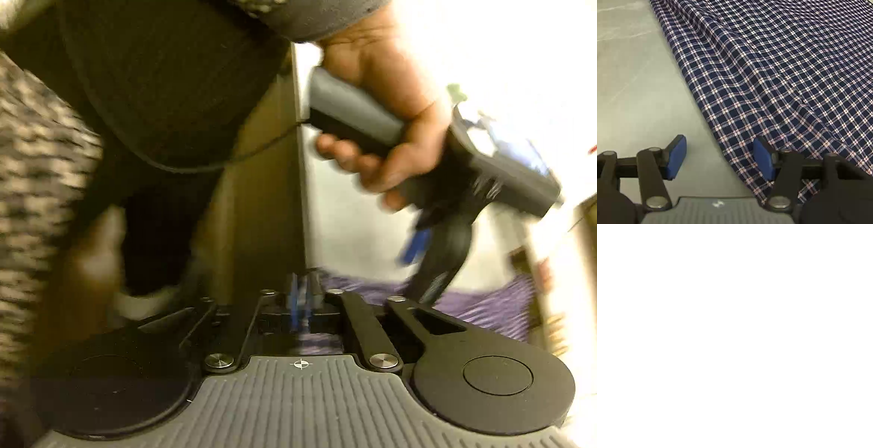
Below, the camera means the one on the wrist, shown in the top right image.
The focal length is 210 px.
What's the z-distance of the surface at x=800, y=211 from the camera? 62 mm
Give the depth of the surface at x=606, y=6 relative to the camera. 250 mm
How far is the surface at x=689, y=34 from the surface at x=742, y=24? 68 mm
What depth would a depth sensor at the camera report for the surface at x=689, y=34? 217 mm
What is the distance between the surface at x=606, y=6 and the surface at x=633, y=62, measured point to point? 158 mm
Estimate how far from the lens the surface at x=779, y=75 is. 198 mm
